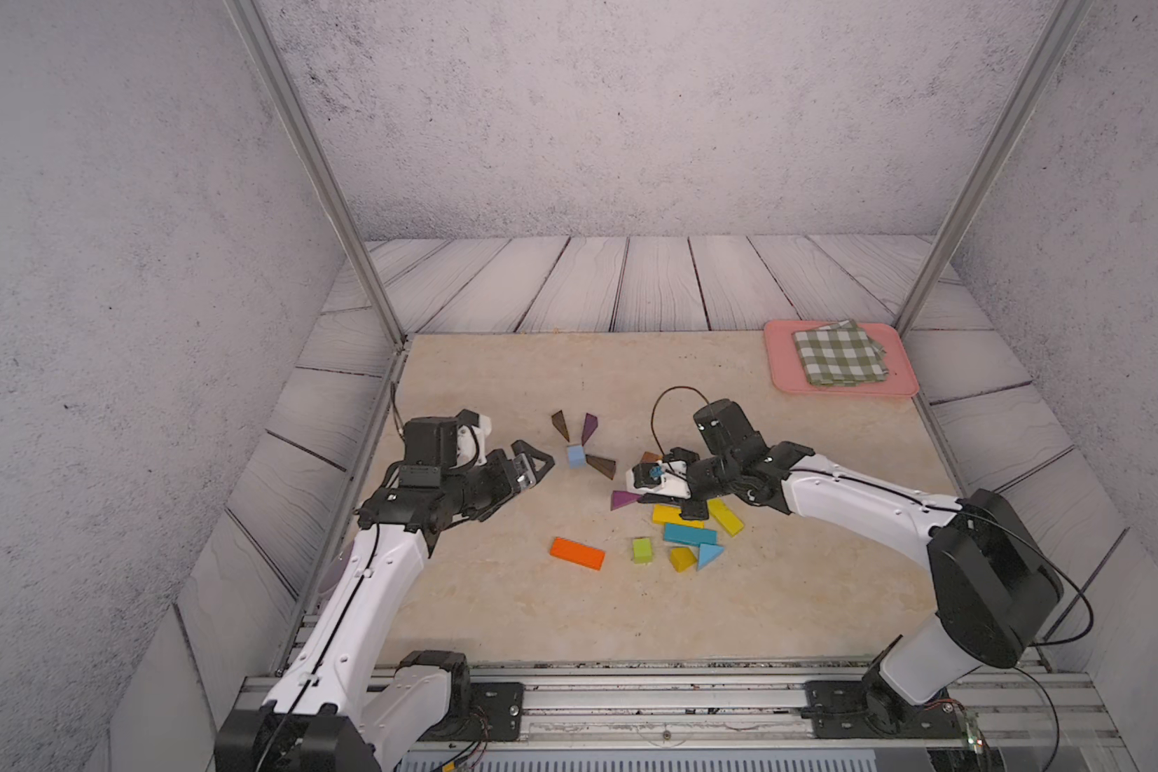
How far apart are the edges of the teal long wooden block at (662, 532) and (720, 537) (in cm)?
10.1
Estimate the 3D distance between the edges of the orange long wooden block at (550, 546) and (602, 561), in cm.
9.2
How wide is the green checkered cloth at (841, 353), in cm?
19.1
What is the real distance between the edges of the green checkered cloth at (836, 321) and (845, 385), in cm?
17.5
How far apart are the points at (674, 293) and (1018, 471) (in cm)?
72.1
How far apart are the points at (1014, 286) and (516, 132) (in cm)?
90.2
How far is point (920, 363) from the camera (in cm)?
118.3
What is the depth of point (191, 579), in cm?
67.4
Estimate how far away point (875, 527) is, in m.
0.53
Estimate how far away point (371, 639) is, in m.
0.46
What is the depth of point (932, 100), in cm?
88.1
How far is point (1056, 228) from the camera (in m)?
0.82
